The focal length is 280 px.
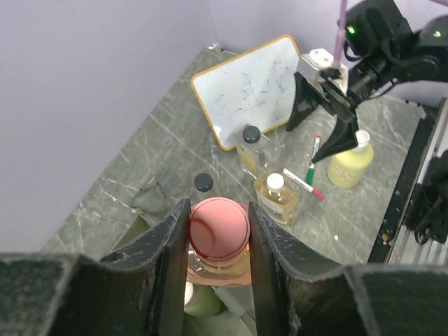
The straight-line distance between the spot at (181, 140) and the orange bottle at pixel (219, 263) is 697 millimetres.
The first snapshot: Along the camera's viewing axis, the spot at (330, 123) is 738 millimetres out.
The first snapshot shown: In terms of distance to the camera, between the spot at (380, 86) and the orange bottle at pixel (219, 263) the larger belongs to the spot at (380, 86).
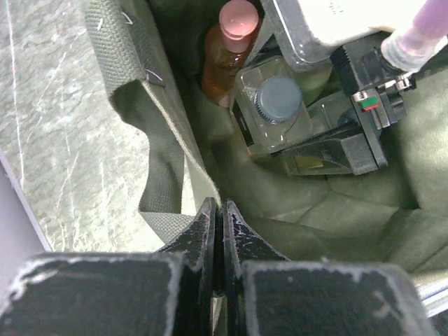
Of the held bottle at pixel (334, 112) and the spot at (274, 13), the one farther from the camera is the held bottle at pixel (334, 112).
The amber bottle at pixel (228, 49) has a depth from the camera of 240 millimetres.
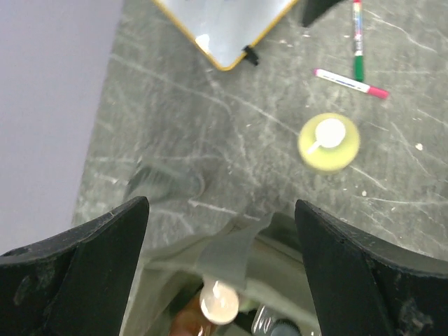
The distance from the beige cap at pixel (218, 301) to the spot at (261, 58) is 416 millimetres.
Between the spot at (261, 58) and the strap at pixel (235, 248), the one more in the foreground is the strap at pixel (235, 248).
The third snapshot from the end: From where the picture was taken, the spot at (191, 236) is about 124 millimetres away.
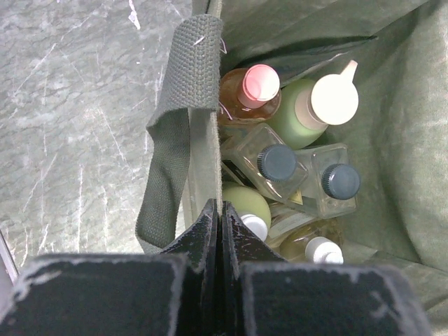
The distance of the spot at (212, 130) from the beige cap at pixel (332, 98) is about 178 millimetres.
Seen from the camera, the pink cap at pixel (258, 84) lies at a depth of 225 millimetres.
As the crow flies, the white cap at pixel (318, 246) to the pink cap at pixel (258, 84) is 159 millimetres.
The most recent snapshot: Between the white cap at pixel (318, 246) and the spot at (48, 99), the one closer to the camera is the white cap at pixel (318, 246).
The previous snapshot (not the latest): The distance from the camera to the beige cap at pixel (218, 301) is 308 millimetres.
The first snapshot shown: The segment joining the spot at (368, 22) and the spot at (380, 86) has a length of 99 millimetres.
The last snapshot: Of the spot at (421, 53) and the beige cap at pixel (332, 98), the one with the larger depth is the beige cap at pixel (332, 98).
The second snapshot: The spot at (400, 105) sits 142 millimetres from the camera.
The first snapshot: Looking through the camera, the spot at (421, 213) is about 588 millimetres away.
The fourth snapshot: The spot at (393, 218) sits 266 millimetres from the camera.
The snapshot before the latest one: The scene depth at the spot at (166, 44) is 576 millimetres.
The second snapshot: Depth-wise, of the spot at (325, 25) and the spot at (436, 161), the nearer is the spot at (325, 25).
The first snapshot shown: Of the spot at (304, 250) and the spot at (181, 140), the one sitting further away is the spot at (181, 140).
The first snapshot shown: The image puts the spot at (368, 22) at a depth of 382 millimetres.
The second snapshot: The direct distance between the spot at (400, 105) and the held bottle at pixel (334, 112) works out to 103 millimetres.
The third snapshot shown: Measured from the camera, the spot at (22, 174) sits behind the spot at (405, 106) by 70 millimetres.
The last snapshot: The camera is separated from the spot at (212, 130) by 124 millimetres.
